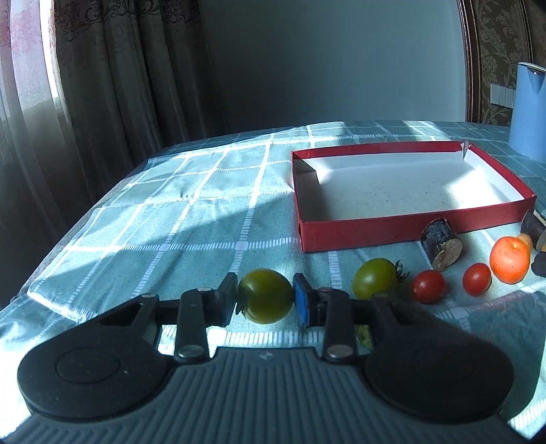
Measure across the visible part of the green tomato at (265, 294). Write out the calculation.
Actual size ≈ 3.3 cm
Endpoints: (264, 324), (267, 268)
Size in the image = √((267 − 264)² + (324 − 268)²) = 56 px
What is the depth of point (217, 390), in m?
0.05
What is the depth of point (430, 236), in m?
0.19
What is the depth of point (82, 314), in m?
0.19
